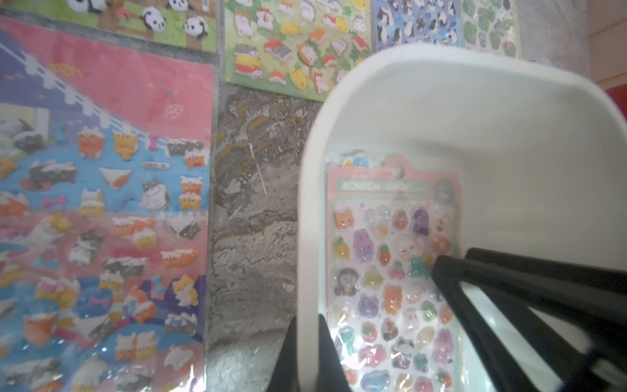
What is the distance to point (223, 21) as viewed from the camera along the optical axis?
11.2 cm

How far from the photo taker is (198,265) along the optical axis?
104mm

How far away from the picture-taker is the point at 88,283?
0.288 ft

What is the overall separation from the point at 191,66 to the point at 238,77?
22 millimetres

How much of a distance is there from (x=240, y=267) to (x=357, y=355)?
0.277 feet

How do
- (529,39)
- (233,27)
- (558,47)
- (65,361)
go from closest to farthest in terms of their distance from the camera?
(65,361) → (233,27) → (529,39) → (558,47)

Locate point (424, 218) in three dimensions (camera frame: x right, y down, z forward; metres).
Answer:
(0.078, 0.011, 0.148)

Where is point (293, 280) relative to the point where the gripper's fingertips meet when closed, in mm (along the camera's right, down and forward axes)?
(-8, -9, 27)

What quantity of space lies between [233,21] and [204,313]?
0.14 metres

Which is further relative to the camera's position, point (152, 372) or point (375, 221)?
point (375, 221)

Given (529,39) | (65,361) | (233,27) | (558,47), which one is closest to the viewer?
(65,361)

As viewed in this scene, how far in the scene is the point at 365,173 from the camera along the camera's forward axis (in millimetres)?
135

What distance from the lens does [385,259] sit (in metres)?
0.14

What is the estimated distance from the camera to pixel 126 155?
94mm

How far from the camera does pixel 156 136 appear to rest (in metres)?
0.10

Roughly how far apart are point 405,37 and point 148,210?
19.7 centimetres

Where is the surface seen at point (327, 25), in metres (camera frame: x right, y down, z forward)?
(0.012, -0.101, 0.136)

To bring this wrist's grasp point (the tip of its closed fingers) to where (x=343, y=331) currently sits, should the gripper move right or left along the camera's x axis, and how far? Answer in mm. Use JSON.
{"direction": "right", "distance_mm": 20}

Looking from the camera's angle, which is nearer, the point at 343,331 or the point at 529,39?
the point at 343,331

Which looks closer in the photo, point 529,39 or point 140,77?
point 140,77

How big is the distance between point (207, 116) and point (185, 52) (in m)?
0.03

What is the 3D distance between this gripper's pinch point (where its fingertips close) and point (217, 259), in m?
0.05

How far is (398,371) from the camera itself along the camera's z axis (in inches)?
5.31

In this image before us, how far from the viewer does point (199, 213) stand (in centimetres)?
10.5

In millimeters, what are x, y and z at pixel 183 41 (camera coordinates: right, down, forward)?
(-59, -70, 104)

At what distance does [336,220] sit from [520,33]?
0.960ft

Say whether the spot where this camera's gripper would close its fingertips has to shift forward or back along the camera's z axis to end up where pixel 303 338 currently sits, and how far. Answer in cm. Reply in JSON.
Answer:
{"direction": "back", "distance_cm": 2.9}
